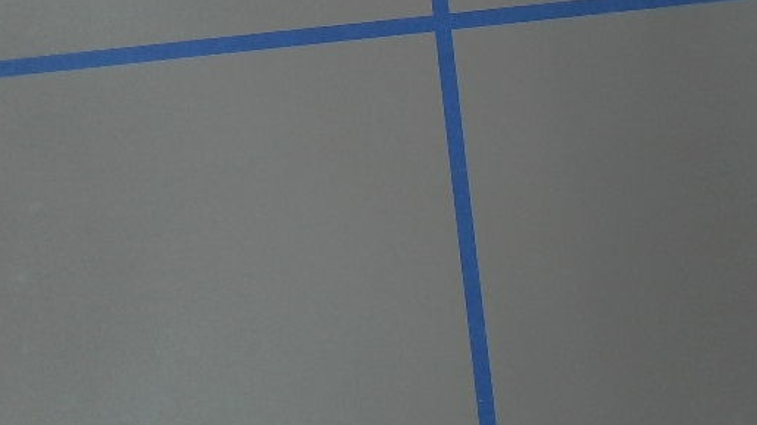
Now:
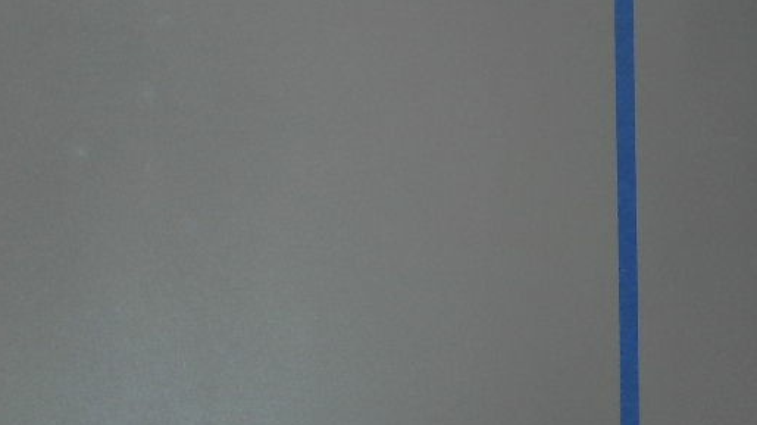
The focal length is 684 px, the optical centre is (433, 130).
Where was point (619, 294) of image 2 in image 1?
[481, 423]
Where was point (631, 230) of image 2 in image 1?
[485, 362]
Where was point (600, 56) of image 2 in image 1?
[442, 207]
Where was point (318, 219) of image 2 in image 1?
[195, 383]
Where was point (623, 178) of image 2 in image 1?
[474, 315]
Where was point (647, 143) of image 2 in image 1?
[491, 281]
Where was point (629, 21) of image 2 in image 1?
[465, 174]
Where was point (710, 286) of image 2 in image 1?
[561, 406]
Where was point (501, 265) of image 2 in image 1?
[371, 408]
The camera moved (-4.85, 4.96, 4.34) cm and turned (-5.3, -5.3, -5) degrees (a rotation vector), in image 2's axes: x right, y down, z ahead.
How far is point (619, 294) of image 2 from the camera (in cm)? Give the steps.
Match in image 1: (481, 423)
Lens distortion: small
Without the rotation = (481, 423) rotated by (5.3, 5.3, 5) degrees = (520, 359)
Parallax in x = 520 - 619 = -99 px
Pixels from centre = 520 - 433 = 87 px
Depth = (focal length × move right - pixels from centre × move ahead) / parallax = (684 × (-4.85) - 87 × 4.34) / (-99) = (-3317.4 - 377.58) / (-99) = -3694.98 / (-99) = 37.3 cm
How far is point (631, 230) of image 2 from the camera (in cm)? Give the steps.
Match in image 1: (485, 362)
Lens distortion: small
Without the rotation = (485, 362) rotated by (5.3, 5.3, 5) degrees = (529, 302)
Parallax in x = 529 - 631 = -102 px
Pixels from centre = 529 - 433 = 96 px
Depth = (focal length × move right - pixels from centre × move ahead) / parallax = (684 × (-4.85) - 96 × 4.34) / (-102) = (-3317.4 - 416.64) / (-102) = -3734.04 / (-102) = 36.6 cm
